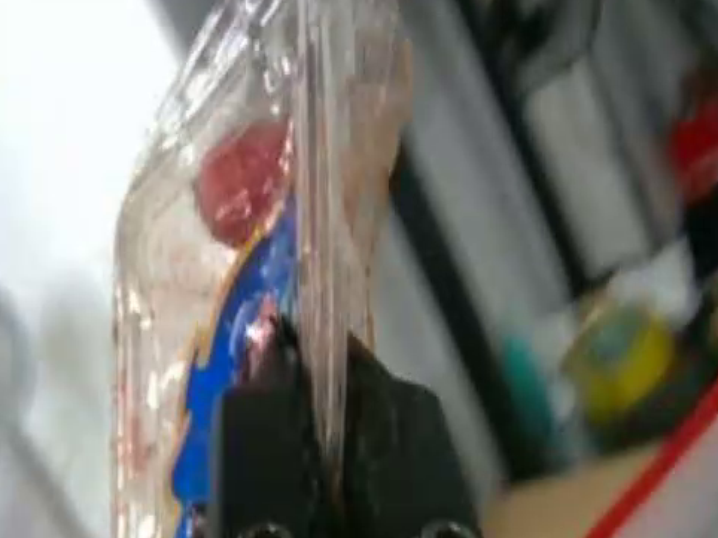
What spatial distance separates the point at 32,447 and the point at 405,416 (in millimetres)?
1077

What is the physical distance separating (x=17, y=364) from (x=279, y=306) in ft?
2.654

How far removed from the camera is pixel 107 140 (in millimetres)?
801

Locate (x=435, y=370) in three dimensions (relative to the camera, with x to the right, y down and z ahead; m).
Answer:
(0.092, 0.097, 0.923)

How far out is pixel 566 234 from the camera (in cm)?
142.5

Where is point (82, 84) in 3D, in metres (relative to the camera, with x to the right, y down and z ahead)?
(-0.308, -0.155, 0.787)

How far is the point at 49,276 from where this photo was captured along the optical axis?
0.912m

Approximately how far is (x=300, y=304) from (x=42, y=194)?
83.2 cm

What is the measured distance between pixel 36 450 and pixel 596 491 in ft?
2.601

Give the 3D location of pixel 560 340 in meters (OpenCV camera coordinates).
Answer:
(0.306, 0.087, 1.176)

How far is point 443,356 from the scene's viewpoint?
2.999ft

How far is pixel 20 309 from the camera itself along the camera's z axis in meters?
0.948

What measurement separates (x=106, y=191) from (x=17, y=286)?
8.65 inches

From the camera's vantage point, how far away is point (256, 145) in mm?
152

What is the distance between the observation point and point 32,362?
0.859 m

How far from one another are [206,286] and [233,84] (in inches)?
1.32

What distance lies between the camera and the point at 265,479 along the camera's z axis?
0.102 m

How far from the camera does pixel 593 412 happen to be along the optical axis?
108.0 centimetres
